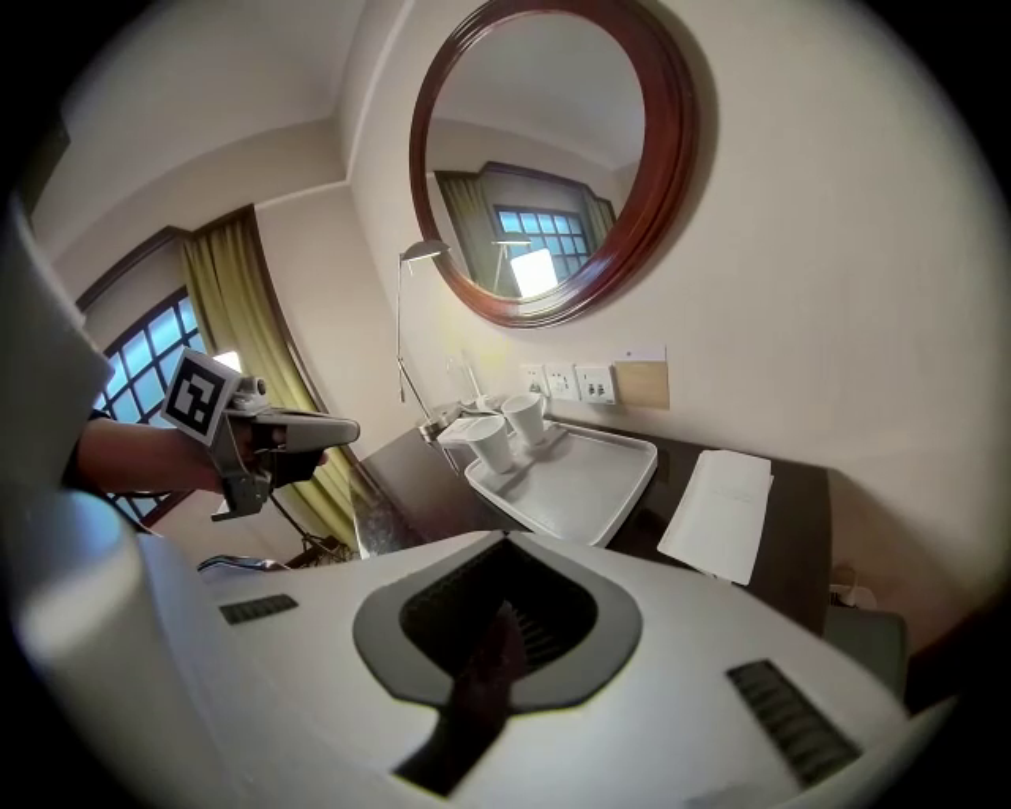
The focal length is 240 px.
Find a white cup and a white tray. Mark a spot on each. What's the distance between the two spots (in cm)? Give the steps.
White cup: pixel (493, 440), depth ~ 43.0 cm
White tray: pixel (574, 487), depth ~ 37.0 cm
Offset in the image plane ~ 15.1 cm
Depth offset = 43.0 - 37.0 = 6.0 cm
Straight-line distance = sqrt(offset in the image plane**2 + depth offset**2) = sqrt(15.1**2 + 6.0**2) = 16.2 cm
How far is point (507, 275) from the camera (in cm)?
51.7
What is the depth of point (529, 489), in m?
0.402
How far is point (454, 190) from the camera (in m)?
0.493
